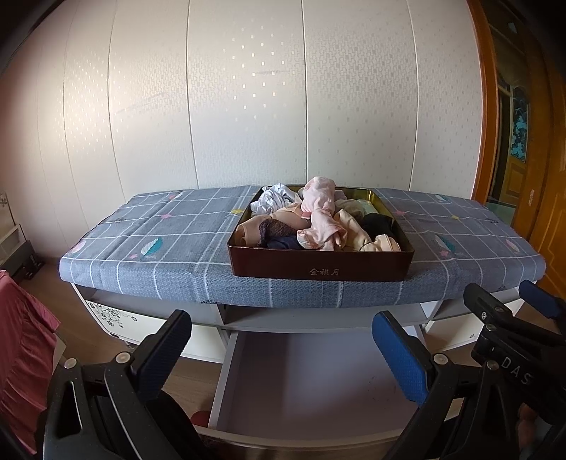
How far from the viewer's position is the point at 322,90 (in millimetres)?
560

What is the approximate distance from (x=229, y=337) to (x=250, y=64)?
0.791 metres

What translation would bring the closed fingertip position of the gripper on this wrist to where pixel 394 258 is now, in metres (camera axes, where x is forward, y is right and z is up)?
(0.152, 0.163, 0.015)

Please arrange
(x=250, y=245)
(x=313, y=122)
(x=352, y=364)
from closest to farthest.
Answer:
(x=250, y=245)
(x=352, y=364)
(x=313, y=122)

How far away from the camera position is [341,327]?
0.434m

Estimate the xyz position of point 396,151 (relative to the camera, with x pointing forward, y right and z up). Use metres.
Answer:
(0.645, 0.408, 0.329)

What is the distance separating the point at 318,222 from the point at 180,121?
0.654 metres

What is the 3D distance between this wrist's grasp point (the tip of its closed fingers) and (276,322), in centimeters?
34.9

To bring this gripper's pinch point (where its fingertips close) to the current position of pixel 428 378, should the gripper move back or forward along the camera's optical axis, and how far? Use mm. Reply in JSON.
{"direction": "back", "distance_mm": 75}

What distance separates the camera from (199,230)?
0.467 meters

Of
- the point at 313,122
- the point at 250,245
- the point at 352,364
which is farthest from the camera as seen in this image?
the point at 313,122

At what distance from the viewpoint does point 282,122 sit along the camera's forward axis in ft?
2.072

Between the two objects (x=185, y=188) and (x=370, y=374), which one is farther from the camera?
(x=185, y=188)

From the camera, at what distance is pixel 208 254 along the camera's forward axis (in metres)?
0.384

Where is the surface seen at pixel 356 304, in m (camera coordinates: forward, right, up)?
(0.333, 0.123, -0.098)

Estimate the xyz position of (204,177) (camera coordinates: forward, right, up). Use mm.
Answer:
(744, -283, 248)

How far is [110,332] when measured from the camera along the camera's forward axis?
538mm

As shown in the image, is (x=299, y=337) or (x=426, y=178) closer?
(x=299, y=337)

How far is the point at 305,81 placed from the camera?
0.550m

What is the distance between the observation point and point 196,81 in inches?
21.59

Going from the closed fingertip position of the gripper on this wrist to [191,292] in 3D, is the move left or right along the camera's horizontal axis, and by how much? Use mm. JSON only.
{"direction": "left", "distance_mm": 155}

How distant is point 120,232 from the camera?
1.596 ft

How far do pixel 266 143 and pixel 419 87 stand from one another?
60.2cm

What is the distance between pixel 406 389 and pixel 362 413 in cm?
41.1

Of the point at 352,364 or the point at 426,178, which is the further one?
the point at 426,178

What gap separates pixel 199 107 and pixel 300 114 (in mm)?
347

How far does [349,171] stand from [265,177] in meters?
0.295
